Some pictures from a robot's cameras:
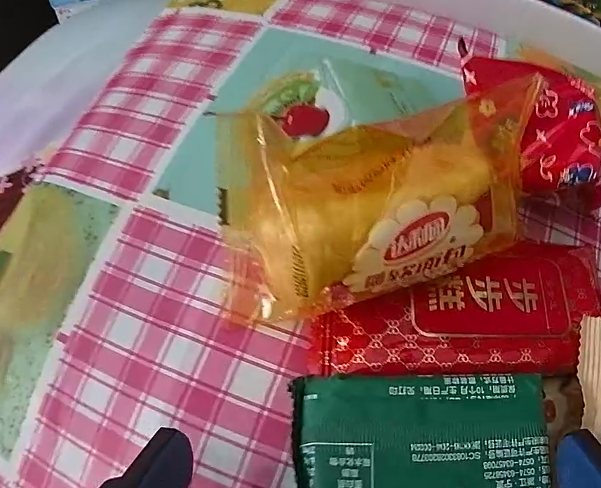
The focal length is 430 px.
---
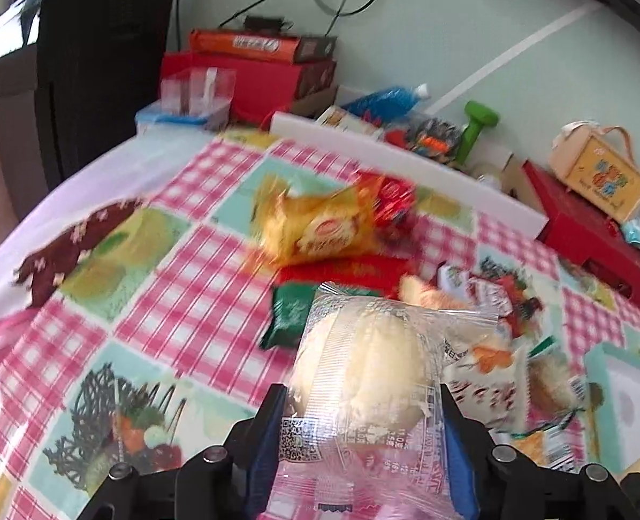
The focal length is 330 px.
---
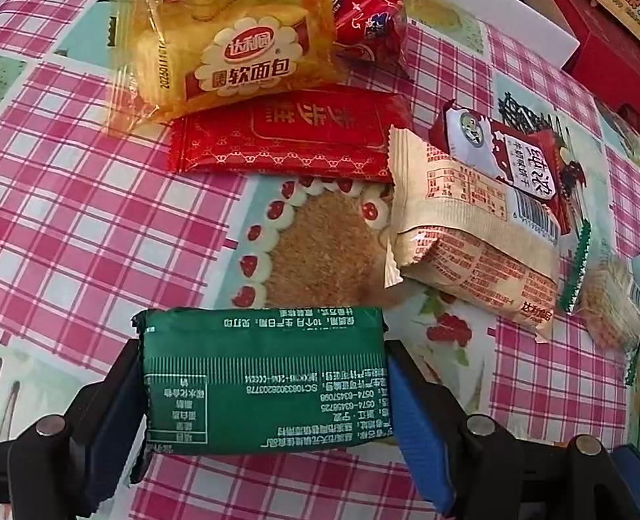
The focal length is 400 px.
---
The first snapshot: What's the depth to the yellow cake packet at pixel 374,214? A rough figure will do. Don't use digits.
eleven centimetres

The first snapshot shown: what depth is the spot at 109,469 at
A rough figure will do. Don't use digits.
twelve centimetres

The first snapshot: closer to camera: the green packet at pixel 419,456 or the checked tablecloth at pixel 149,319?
the green packet

